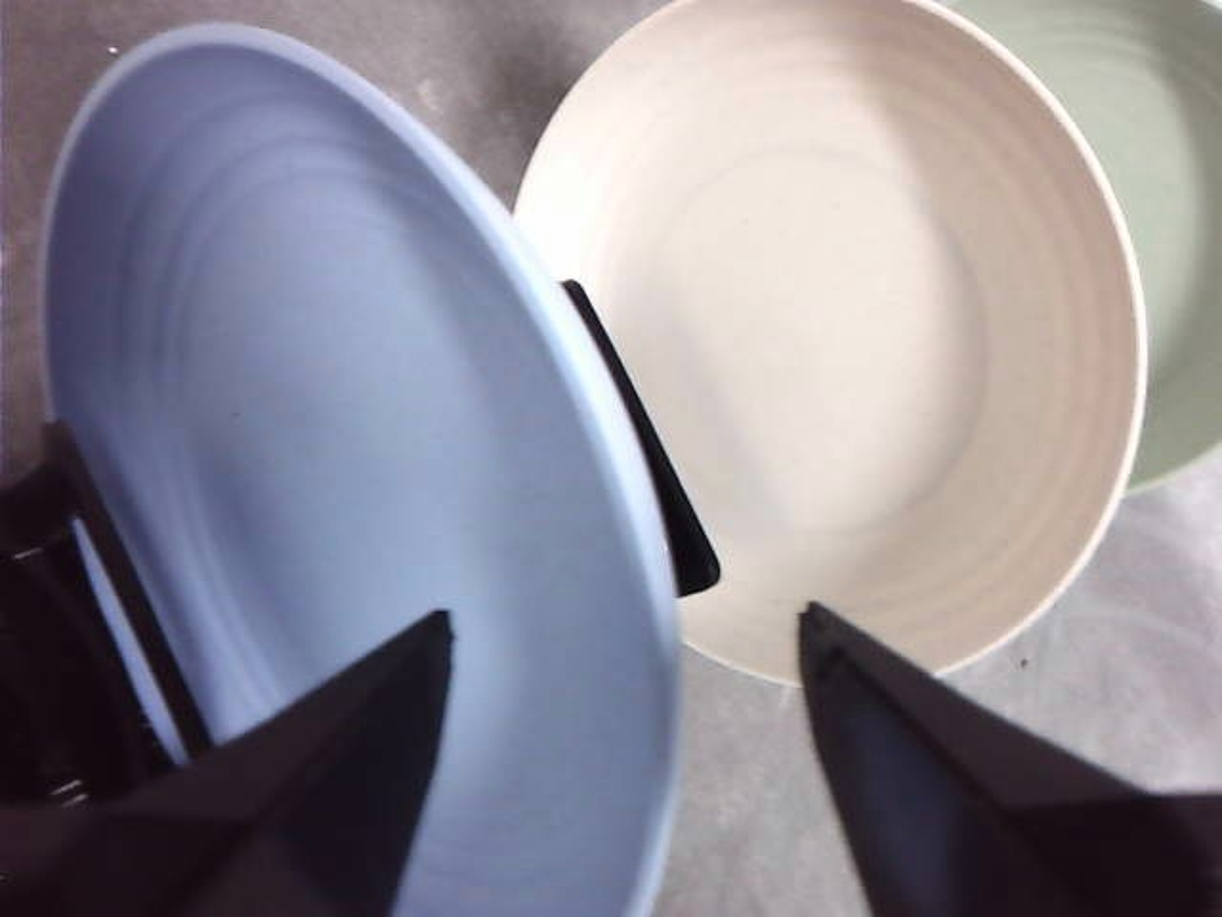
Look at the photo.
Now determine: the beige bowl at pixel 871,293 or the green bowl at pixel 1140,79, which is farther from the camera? green bowl
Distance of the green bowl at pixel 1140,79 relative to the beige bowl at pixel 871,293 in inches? 6
